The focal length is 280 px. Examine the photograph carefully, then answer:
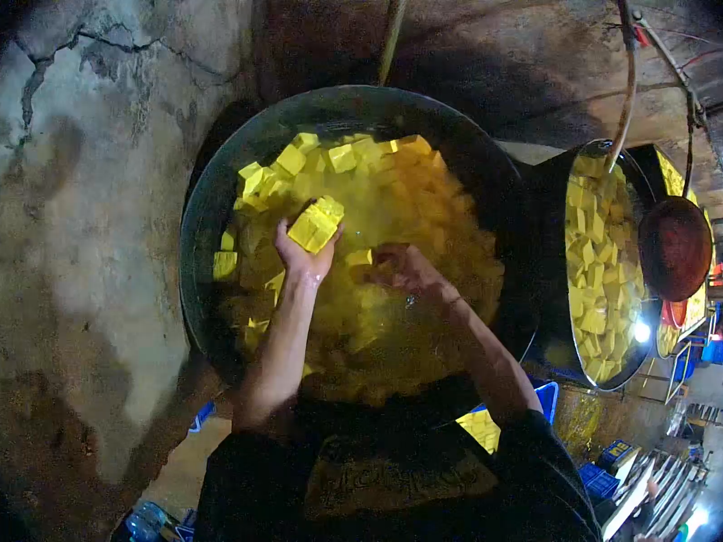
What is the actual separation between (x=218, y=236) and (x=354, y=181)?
280 millimetres

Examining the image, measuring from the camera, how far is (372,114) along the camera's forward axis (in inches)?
18.74

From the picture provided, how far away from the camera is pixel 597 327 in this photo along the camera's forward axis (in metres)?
0.397

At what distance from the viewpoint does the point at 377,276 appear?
1.441ft

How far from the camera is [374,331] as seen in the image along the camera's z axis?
50.9 cm

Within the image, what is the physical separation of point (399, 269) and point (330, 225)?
0.411 feet

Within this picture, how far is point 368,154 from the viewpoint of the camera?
0.520 m

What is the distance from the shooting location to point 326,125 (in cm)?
47.0

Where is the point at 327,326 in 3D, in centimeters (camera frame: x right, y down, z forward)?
(-6.4, 10.3, 51.3)

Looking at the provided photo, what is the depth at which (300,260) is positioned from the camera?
0.404 metres

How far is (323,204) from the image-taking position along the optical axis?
42.9cm

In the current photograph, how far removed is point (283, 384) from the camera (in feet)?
1.052

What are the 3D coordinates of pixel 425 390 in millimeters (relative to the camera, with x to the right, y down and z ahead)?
(118, 224, 477)

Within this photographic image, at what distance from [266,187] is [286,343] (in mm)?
284

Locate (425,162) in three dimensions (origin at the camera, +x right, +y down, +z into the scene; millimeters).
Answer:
(129, -221, 526)

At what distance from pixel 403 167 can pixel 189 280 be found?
0.438 m
